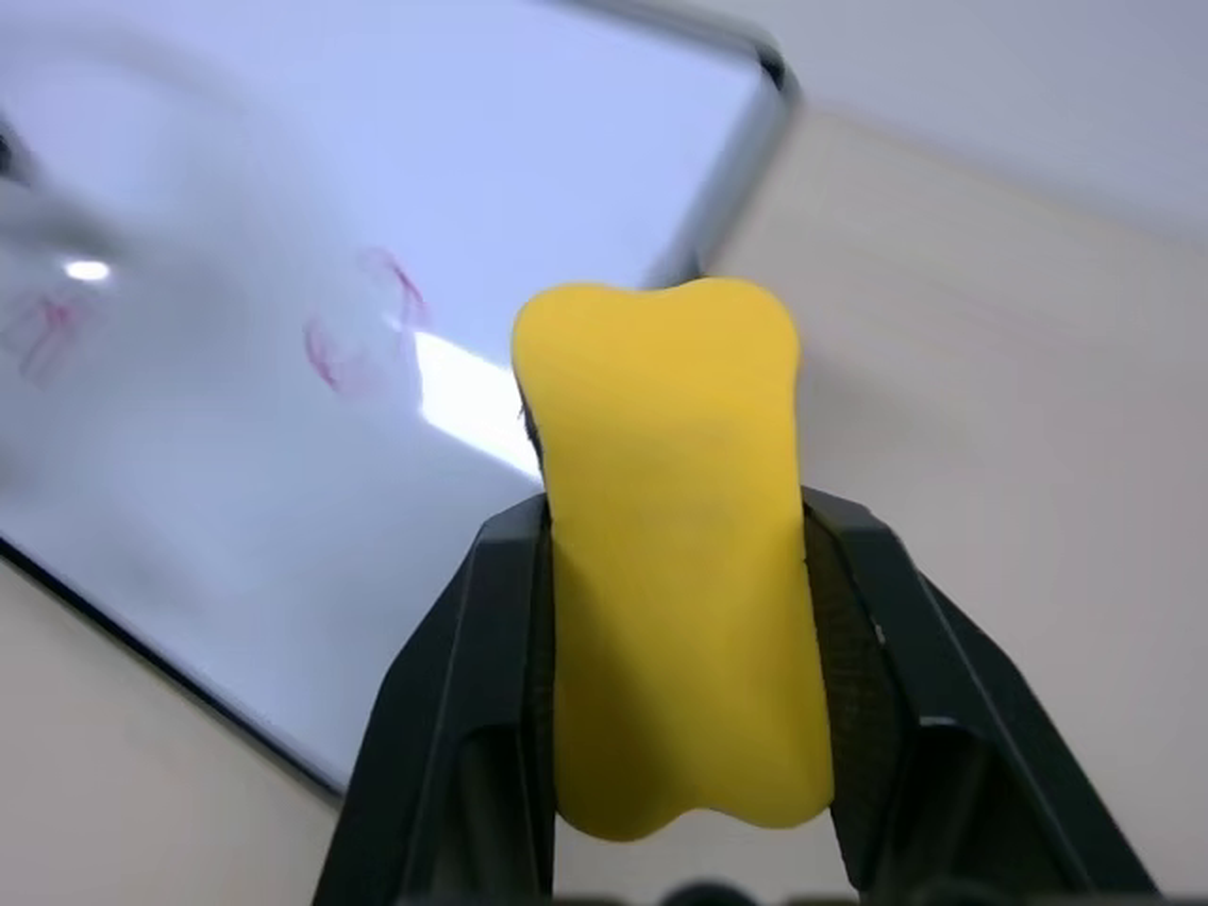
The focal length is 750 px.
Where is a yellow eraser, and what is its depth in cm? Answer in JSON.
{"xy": [671, 569], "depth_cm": 8.6}
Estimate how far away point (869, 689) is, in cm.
6.9
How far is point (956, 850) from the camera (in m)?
0.065
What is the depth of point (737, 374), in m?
0.095
